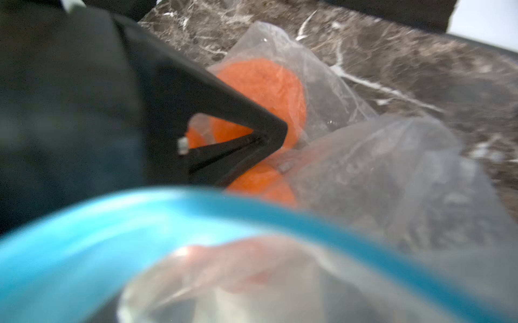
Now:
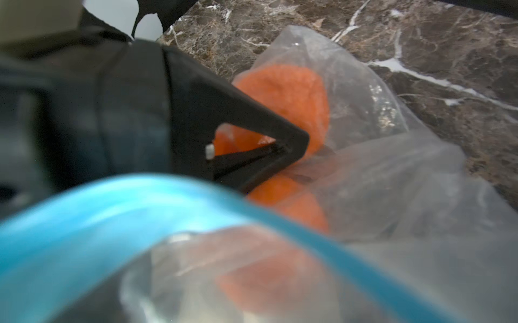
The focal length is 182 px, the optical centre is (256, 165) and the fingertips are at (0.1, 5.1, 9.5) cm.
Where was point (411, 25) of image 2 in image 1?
[348, 36]
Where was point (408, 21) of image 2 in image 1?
[346, 32]
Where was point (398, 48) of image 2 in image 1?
[339, 56]
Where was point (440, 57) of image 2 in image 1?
[372, 64]
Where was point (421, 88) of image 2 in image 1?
[359, 91]
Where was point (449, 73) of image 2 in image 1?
[379, 78]
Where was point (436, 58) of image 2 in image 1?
[369, 64]
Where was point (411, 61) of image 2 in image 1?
[350, 67]
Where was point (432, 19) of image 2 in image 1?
[364, 31]
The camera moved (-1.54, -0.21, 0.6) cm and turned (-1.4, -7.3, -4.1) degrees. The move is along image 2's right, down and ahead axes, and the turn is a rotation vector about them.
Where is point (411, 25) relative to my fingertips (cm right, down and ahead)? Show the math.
Match in image 1: (348, 36)
Lens distortion: small, but non-square pixels can throw off triangulation
Depth by eye ≈ 18.4 cm
Right of the camera ≈ 15.8 cm
Down from the camera ≈ -13.3 cm
Offset = (right, down, depth) − fingertips = (15.8, -13.3, 18.4) − (0.1, 5.1, 9.5) = (15.7, -18.4, 8.9) cm
Would the fingertips close on that exact spot? no
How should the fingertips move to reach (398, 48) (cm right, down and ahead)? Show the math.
Match in image 1: (339, 56)
Lens distortion: small
With the camera's turn undone = (339, 56) rotated by (1.4, 7.3, 4.1) degrees = (379, 49)
Shift in x = 379 − 398 = -19 px
Pixels from centre = 379 − 256 = 123 px
Depth = (focal length × move right − pixels from centre × move ahead) / shift = (182 × (-1.54) − 123 × 0.6) / (-19) = (-280.28 − 73.8) / (-19) = -354.08 / (-19) = 18.6 cm
Right of the camera ≈ 14.5 cm
Down from the camera ≈ -11.3 cm
Offset = (right, down, depth) − fingertips = (14.5, -11.3, 18.6) − (0.1, 5.1, 9.5) = (14.4, -16.4, 9.1) cm
Would the fingertips close on that exact spot? no
